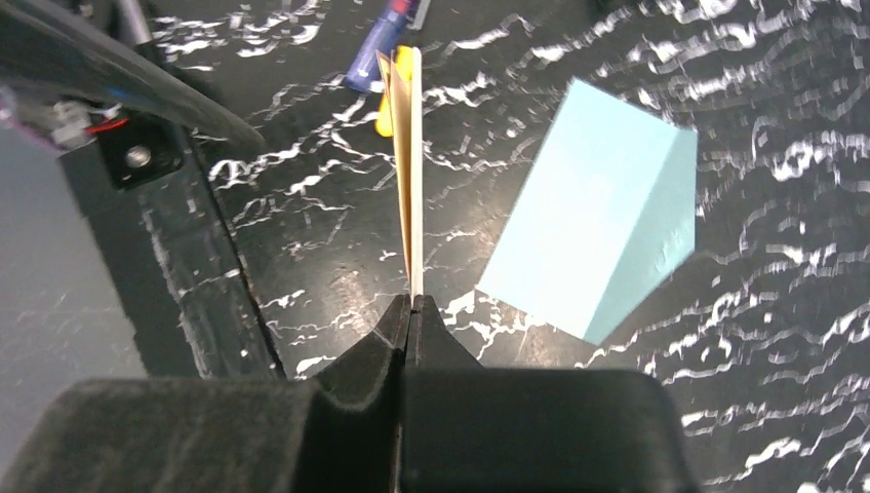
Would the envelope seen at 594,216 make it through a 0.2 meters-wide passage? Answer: yes
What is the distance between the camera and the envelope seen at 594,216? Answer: I'd say 41.7 centimeters.
